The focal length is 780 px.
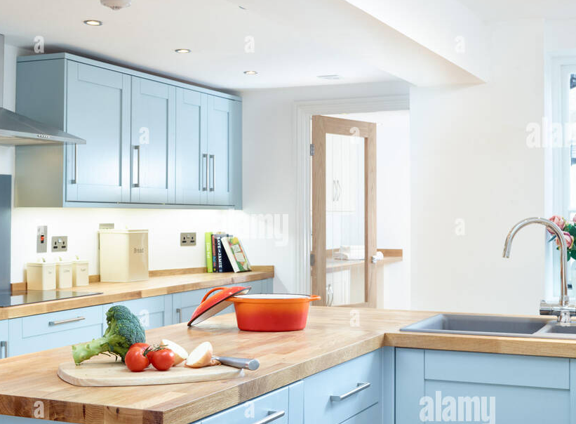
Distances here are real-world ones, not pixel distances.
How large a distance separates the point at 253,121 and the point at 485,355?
12.1ft

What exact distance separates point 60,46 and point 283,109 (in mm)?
1904

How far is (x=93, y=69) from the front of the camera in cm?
437

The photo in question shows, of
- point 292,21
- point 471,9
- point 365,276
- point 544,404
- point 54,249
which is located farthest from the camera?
point 365,276

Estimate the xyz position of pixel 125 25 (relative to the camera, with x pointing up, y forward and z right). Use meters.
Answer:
(0.91, 3.86, -0.79)

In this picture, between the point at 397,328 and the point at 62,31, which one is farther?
the point at 62,31

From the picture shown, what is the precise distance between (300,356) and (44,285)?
8.53ft

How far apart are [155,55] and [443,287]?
208 cm

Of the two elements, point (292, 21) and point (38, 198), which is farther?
point (38, 198)

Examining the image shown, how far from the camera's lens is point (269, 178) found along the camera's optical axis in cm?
579

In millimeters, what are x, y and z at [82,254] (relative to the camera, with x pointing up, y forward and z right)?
(-259, 4747, -1260)

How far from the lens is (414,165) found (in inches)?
168

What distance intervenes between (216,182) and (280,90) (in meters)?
0.84

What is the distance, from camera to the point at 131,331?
180 cm

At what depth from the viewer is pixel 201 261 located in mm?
5843

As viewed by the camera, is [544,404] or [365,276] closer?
[544,404]

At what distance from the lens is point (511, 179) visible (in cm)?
407

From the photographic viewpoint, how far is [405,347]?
100.0 inches

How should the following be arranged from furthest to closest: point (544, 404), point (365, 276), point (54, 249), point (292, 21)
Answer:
point (365, 276) → point (54, 249) → point (292, 21) → point (544, 404)

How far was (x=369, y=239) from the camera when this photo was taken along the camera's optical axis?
5918 millimetres

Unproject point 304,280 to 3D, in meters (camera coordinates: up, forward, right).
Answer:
(-0.50, 5.66, 0.12)

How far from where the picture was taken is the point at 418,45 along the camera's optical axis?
327cm

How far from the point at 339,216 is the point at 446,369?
11.0 feet
